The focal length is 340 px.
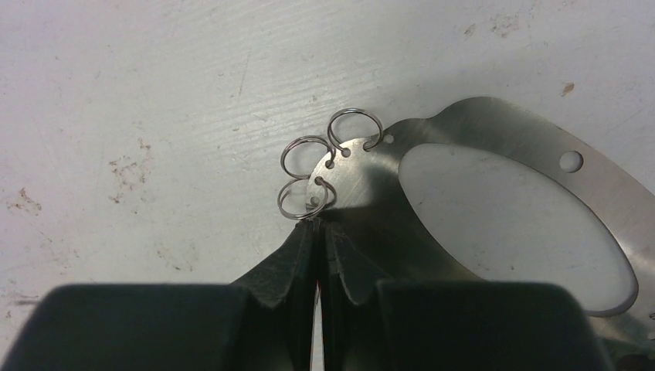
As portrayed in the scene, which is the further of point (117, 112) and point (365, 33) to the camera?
point (117, 112)

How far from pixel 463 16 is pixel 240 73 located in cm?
9.8

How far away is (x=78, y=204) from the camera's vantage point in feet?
0.582

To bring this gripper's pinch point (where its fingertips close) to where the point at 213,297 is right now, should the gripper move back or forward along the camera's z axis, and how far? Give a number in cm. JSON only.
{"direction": "back", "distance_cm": 11.5}

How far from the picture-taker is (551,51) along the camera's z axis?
0.435 feet

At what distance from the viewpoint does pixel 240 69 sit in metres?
0.152

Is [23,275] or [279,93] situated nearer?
[279,93]

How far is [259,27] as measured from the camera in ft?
0.484

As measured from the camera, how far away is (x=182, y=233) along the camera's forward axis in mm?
171

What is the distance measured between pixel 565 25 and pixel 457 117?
52 millimetres

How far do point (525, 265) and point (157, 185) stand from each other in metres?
0.179

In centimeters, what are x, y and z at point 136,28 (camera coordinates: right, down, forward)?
(-8.9, -7.3, 15.6)

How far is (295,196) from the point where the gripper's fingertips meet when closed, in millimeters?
19

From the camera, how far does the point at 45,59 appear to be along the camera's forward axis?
6.51 inches

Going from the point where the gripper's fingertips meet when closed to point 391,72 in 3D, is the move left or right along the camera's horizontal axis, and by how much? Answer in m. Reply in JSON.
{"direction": "right", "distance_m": 0.032}

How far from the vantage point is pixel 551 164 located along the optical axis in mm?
138

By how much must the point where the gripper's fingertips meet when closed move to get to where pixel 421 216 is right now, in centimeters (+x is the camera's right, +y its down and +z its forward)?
(4.6, -0.4, 0.2)

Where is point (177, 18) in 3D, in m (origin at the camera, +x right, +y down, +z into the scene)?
(-0.068, -0.076, 0.152)

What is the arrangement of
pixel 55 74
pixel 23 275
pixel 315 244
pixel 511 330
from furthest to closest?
1. pixel 23 275
2. pixel 55 74
3. pixel 315 244
4. pixel 511 330

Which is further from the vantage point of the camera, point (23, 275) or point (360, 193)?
point (23, 275)

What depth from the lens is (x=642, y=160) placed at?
0.134 m

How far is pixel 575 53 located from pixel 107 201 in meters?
0.226

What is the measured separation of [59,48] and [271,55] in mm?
109

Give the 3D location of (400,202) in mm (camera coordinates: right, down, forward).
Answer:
(34, 8, 152)

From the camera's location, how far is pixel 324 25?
0.143 meters

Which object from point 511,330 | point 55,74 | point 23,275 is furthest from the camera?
point 23,275

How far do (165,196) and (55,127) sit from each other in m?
0.069
